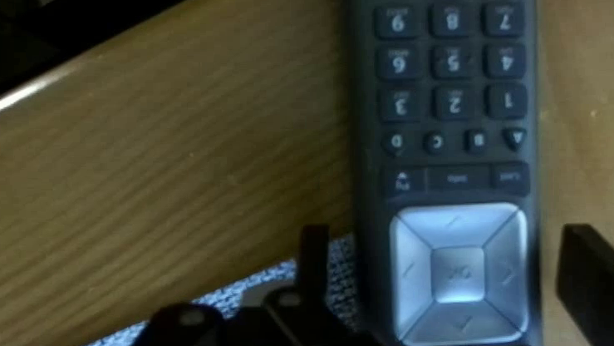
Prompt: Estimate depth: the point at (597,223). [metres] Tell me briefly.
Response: The point at (597,223) is at a depth of 0.176 m.

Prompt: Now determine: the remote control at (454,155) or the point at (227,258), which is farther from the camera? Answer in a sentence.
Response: Out of the remote control at (454,155) and the point at (227,258), the one further from the camera is the point at (227,258).

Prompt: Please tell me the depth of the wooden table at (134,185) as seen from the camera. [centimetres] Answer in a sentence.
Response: The camera sees the wooden table at (134,185) at a depth of 16.7 cm.

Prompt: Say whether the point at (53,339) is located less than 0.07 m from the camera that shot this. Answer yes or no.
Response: no

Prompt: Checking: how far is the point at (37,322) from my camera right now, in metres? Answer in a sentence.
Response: The camera is separated from the point at (37,322) by 0.166 m.

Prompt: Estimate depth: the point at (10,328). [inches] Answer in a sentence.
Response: The point at (10,328) appears at a camera distance of 6.5 in.

